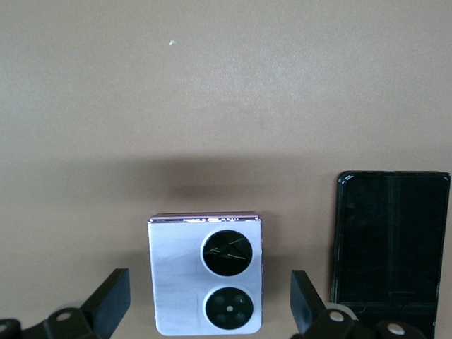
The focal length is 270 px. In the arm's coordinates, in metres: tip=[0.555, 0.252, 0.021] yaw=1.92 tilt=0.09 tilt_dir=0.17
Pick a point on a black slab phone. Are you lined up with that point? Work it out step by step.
Black slab phone: pixel (391, 213)
Spot straight below the gripper: (212, 264)
Gap right in the picture ~ 0.119 m
Gap up in the picture ~ 0.029 m
Picture right, in the arm's axes = (cos(yaw), sin(yaw)) = (cos(1.92), sin(1.92)) = (-0.342, 0.940)
Picture up, in the arm's axes = (-sin(yaw), cos(yaw)) = (-0.940, -0.342)
Move = gap right * picture right + gap up * picture up = 0.119 * (-0.342, 0.940) + 0.029 * (-0.940, -0.342) = (-0.068, 0.102) m
New position = tip + move = (0.555, 0.252) + (-0.068, 0.102) = (0.487, 0.354) m
Distance to move = sqrt((-0.068)**2 + 0.102**2) = 0.123 m
Lined up (within 0.02 m)? 0.123 >= 0.02, so no
